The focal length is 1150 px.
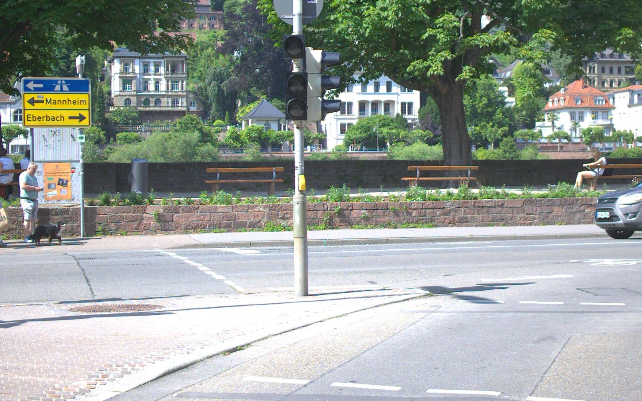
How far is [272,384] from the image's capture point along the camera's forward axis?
8.57 meters

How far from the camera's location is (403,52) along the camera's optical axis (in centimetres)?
3387

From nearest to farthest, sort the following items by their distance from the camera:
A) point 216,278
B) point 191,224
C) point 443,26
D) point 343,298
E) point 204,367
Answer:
1. point 204,367
2. point 343,298
3. point 216,278
4. point 191,224
5. point 443,26

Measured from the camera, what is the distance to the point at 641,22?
114 feet

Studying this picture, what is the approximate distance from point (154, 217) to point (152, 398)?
60.5ft

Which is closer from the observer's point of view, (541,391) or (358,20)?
(541,391)

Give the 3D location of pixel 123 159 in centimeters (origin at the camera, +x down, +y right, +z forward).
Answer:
(-114, -608, 3560)

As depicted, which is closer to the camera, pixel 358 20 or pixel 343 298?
pixel 343 298

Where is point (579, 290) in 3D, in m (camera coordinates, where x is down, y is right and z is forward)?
(1.22, 3.41, 14.98)

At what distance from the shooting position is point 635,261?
18.7 metres

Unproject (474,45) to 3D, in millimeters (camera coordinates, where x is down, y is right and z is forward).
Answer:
(-4900, 5105, 37462)

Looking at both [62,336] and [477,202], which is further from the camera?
[477,202]

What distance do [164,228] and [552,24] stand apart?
13.0 metres

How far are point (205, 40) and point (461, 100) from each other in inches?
362

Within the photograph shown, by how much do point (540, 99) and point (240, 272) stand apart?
1723 centimetres

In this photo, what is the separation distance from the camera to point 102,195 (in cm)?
3145

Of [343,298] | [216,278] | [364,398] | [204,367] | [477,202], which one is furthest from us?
[477,202]

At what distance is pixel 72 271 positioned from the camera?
17582 mm

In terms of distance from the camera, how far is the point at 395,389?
8434mm

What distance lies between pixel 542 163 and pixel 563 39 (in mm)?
8307

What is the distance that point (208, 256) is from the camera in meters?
20.6

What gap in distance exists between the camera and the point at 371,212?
2769cm

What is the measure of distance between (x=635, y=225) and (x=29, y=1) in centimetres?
1464
